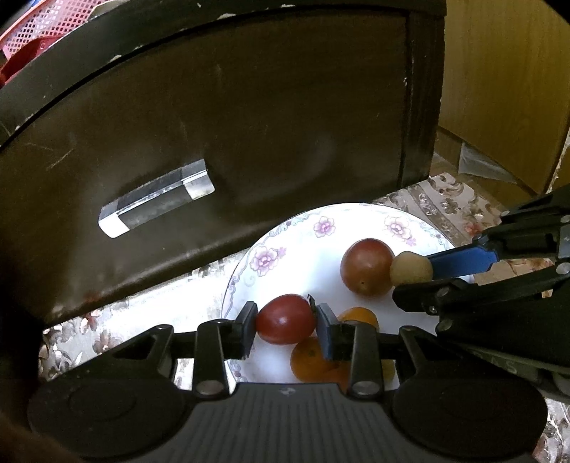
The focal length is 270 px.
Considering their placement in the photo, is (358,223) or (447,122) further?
(447,122)

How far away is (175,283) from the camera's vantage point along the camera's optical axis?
9.00 inches

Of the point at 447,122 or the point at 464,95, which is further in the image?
the point at 447,122

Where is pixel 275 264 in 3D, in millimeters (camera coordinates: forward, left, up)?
(213, 9, -14)

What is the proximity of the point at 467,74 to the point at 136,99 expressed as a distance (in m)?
0.76

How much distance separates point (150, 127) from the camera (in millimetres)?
141

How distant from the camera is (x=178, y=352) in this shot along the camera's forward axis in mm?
90

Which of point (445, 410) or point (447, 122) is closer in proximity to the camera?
point (445, 410)

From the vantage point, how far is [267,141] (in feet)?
0.59

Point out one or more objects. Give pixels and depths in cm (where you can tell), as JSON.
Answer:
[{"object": "glassy handle", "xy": [156, 198], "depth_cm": 16.0}, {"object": "white floral plate", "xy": [285, 245], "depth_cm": 21.6}, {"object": "larger red tomato", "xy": [367, 265], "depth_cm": 17.0}, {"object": "red cherry tomato", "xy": [285, 318], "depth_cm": 13.6}, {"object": "red mesh basket", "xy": [46, 21]}, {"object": "dark wooden cabinet", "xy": [232, 118], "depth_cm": 15.9}]

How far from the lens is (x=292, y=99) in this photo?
0.536 feet

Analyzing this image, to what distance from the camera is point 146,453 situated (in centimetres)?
3.4

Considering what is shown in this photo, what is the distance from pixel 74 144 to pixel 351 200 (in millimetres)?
243

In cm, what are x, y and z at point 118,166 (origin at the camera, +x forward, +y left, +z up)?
(14.8, 11.5, 5.5)

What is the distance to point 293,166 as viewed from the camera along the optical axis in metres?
0.20

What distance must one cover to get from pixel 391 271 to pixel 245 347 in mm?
101

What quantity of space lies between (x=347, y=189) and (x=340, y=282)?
0.306 feet

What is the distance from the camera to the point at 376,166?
235 millimetres
